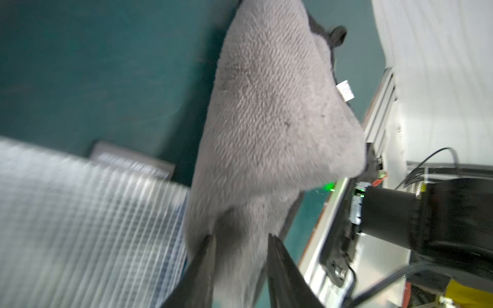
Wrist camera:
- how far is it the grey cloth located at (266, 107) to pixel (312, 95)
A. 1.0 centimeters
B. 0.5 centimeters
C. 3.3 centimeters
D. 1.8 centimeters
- C
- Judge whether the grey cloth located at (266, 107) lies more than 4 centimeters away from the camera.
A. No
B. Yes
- B
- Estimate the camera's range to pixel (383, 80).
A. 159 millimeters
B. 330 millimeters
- B
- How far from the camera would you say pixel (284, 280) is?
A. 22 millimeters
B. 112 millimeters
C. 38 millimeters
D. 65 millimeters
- D
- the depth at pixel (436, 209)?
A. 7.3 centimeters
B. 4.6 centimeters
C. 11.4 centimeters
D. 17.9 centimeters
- D
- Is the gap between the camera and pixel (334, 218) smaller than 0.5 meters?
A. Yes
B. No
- A
